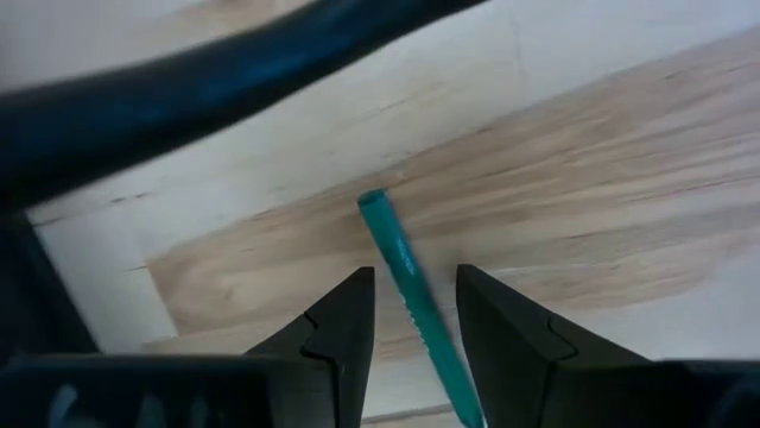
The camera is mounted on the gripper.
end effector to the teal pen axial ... 6 mm
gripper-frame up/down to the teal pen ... down 6 mm
